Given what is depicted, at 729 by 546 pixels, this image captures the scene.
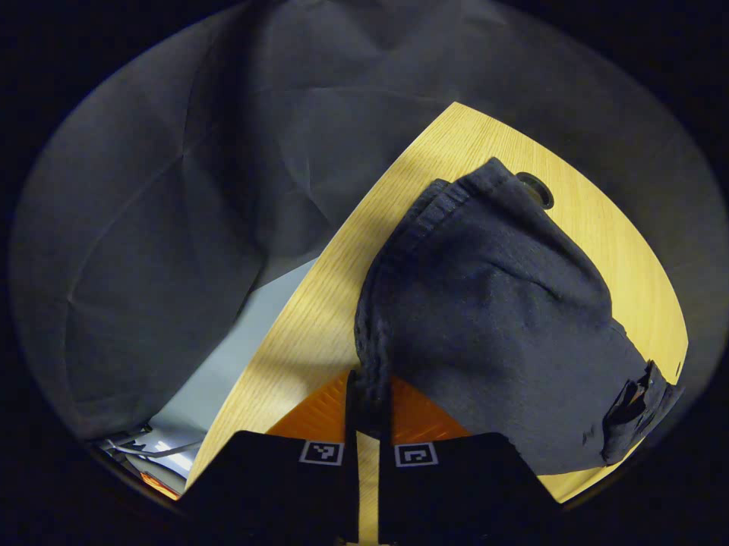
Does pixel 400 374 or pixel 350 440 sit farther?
pixel 400 374

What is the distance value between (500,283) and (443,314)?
5.3 centimetres

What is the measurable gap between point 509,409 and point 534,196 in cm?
24.7

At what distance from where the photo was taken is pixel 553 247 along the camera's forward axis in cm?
17.0

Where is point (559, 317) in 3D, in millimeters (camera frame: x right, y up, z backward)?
(166, -42, -155)

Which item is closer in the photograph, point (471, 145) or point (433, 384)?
point (433, 384)

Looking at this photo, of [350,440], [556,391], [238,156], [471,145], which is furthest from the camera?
[238,156]

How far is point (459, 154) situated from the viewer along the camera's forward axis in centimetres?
21.9

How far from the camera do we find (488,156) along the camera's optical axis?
0.222 m

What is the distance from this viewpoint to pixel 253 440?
59 mm

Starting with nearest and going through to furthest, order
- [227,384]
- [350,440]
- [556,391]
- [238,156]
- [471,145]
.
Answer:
[350,440] < [556,391] < [471,145] < [238,156] < [227,384]

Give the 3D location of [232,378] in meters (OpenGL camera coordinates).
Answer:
(-0.471, -0.419, -0.695)

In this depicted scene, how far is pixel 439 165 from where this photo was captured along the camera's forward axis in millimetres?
212

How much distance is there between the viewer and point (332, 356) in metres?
0.153

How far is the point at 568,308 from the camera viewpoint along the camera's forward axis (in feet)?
0.510

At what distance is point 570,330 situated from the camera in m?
0.151

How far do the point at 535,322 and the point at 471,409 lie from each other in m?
0.091

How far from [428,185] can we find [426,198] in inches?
0.77

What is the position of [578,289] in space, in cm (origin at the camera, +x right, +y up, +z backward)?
(19.2, -1.5, -15.5)

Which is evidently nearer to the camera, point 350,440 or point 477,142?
point 350,440

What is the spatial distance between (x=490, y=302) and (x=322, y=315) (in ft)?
0.399

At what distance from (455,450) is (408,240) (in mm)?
158

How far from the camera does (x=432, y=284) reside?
17.2 centimetres
